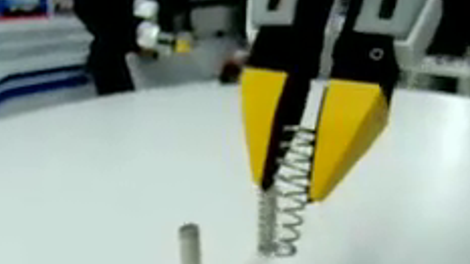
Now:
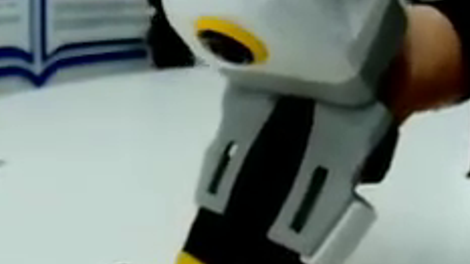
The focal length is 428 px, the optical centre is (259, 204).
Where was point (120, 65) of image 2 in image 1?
[62, 94]
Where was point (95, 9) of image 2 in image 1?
[35, 37]
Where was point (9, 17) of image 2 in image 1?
out of view
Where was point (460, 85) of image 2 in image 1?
moved
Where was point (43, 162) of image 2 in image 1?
out of view
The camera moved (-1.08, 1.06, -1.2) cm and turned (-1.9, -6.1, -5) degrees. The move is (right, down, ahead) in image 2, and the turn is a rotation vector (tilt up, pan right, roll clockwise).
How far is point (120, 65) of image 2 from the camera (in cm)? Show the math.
Same point in image 1: (62, 94)
Lens distortion: too large to triangulate
Estimated depth ≈ 239.2 cm
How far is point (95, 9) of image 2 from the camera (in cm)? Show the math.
Same point in image 1: (35, 37)
Lens distortion: too large to triangulate
Estimated depth ≈ 214.0 cm
